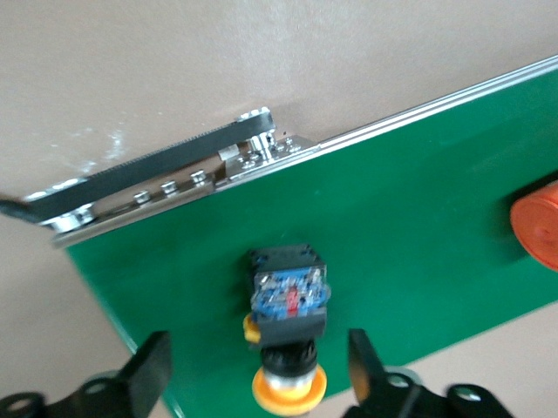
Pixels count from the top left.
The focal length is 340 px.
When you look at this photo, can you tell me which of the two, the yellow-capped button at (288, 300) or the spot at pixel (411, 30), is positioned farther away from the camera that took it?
the spot at pixel (411, 30)

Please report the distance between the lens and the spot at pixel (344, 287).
18.9 cm

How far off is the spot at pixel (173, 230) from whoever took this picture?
16.3 cm

